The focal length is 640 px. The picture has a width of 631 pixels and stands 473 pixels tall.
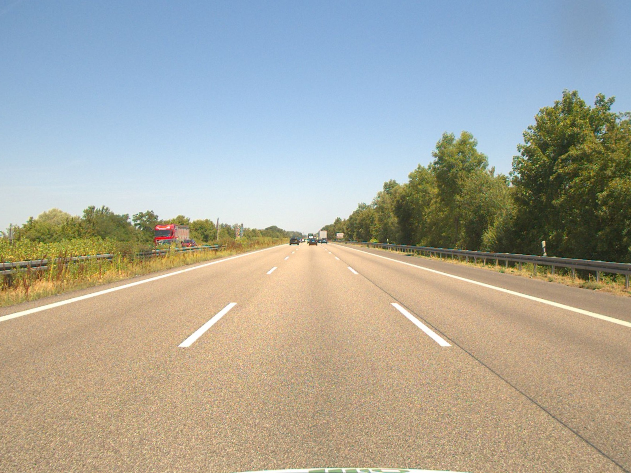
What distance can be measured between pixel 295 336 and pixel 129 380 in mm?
3444

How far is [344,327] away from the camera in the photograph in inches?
421

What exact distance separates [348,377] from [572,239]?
28989mm

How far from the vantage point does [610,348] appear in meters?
8.81

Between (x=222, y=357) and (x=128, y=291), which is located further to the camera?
(x=128, y=291)

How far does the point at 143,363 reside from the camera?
7671 millimetres

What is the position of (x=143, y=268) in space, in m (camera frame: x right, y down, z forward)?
(-7.08, 1.24, 26.29)

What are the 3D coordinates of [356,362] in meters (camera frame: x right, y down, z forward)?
(0.50, 1.47, 7.81)

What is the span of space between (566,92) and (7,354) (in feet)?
112

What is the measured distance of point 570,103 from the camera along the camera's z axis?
3518cm

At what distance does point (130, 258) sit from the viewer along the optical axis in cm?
2808

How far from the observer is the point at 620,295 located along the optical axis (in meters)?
16.9

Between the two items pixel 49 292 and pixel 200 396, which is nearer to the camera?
pixel 200 396

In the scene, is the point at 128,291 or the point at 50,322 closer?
the point at 50,322

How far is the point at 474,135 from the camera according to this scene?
52.8 metres

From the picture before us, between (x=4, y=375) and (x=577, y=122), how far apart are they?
105ft

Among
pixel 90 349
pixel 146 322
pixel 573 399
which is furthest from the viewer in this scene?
pixel 146 322

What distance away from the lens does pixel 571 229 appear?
33.6m

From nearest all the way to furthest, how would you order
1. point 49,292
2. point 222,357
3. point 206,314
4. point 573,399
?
point 573,399, point 222,357, point 206,314, point 49,292

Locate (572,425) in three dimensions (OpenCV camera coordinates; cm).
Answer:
(211, 149, 521)

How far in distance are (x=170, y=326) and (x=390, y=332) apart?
145 inches

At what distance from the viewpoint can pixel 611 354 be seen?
8269mm

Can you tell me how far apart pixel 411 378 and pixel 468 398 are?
1.03 metres
